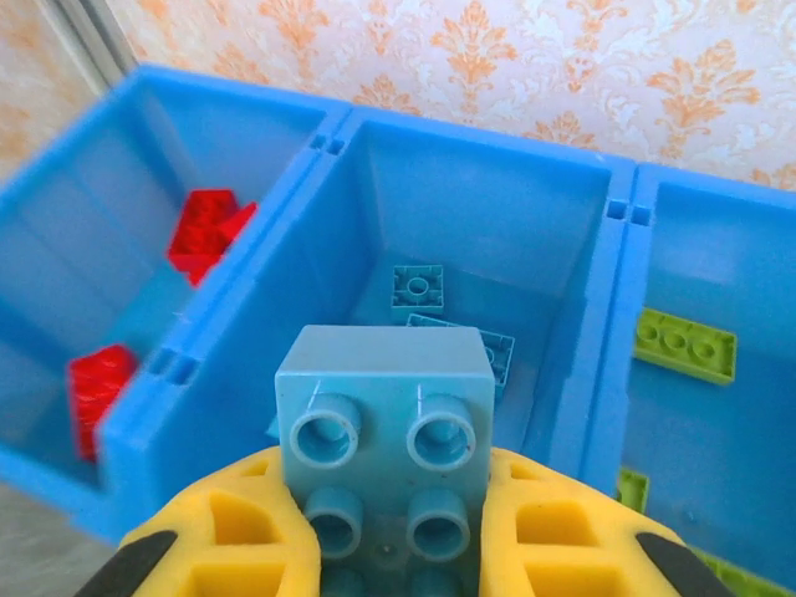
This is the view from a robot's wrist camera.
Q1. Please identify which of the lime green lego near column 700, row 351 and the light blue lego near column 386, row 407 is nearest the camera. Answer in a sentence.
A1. Looking at the lime green lego near column 700, row 351 and the light blue lego near column 386, row 407, the camera sits closer to the light blue lego.

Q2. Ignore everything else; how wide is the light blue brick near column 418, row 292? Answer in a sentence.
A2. In reality, the light blue brick near column 418, row 292 is 3 centimeters wide.

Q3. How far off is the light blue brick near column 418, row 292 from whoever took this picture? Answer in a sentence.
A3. From the viewpoint of this photo, the light blue brick near column 418, row 292 is 31 centimeters away.

